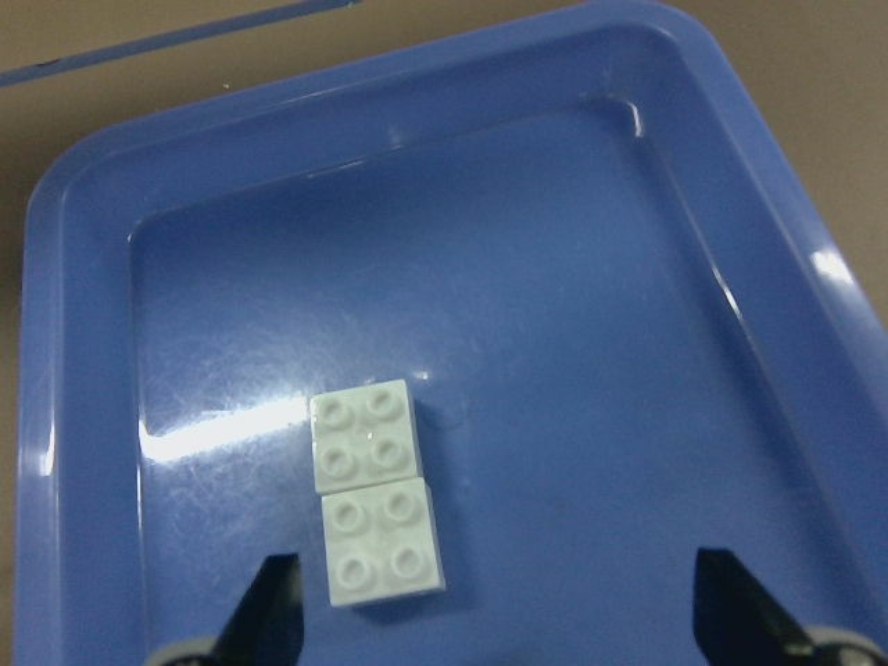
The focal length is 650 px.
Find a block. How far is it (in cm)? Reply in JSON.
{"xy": [380, 534], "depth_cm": 19.1}
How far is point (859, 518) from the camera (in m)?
0.191
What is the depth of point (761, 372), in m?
0.218
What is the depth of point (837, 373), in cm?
19.3
